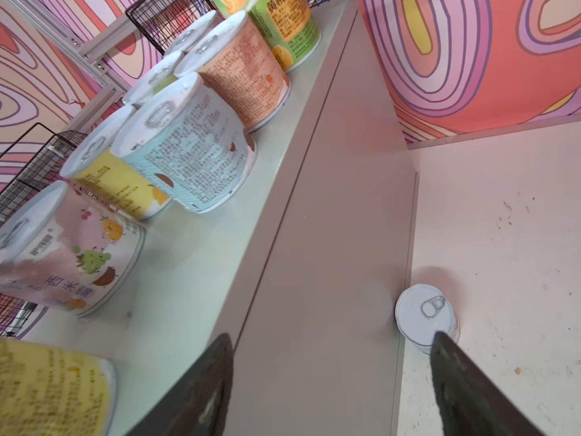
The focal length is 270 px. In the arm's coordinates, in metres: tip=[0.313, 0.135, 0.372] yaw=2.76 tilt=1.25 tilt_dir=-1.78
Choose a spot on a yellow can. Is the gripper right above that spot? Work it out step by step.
Yellow can: pixel (27, 389)
Spot straight below the gripper: (456, 424)
Gap right in the picture: about -0.130 m
Gap up in the picture: about -0.005 m (as if seen from straight overhead; perspective puts the point's pixel above the landing spot)
Picture right, in the arm's axes = (cos(yaw), sin(yaw)) = (cos(2.76), sin(2.76)) = (-0.928, 0.372)
Picture up, in the arm's axes = (-sin(yaw), cos(yaw)) = (-0.372, -0.928)
Move = gap right * picture right + gap up * picture up = -0.130 * (-0.928, 0.372) + (-0.005) * (-0.372, -0.928) = (0.123, -0.044) m
New position = tip + move = (0.313, 0.135) + (0.123, -0.044) = (0.436, 0.091) m
Distance to move = sqrt(0.123^2 + (-0.044)^2) = 0.131 m
Lined up (within 0.02 m)? 0.131 >= 0.02, so no
